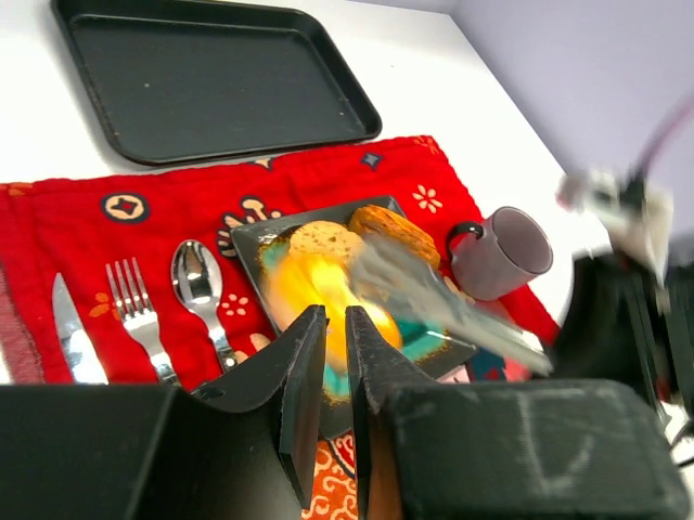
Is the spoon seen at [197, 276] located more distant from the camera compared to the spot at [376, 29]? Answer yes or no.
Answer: no
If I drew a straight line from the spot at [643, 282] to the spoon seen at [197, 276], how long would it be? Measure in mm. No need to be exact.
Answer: 321
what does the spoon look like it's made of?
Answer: it looks like it's made of shiny metal.
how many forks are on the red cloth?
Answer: there's one fork on the red cloth.
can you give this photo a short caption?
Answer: robot gripper over a table setting with food
